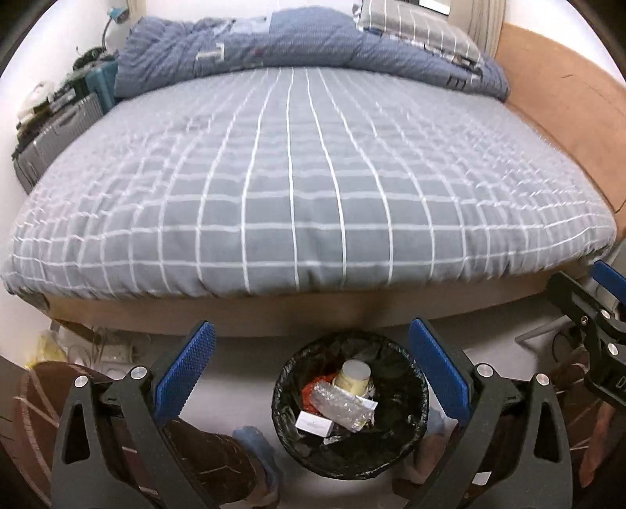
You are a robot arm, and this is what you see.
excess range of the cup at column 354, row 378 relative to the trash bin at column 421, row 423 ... 6in
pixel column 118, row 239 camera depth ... 9in
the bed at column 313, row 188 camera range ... 10in
